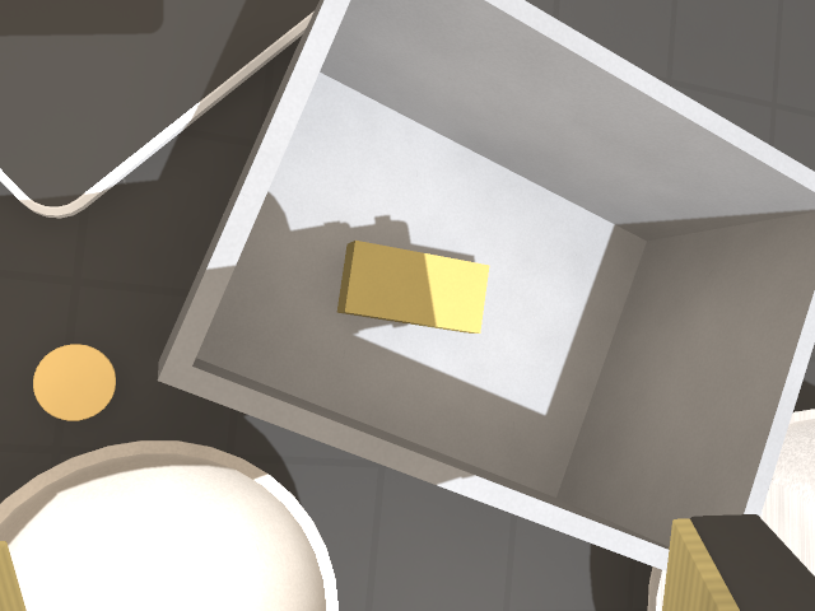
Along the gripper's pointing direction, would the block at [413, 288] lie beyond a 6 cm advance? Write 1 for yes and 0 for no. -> 1
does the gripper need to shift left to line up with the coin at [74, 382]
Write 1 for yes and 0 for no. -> 1
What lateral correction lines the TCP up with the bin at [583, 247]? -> Right: 6.7 cm.
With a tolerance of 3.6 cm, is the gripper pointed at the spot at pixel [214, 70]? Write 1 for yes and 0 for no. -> 0
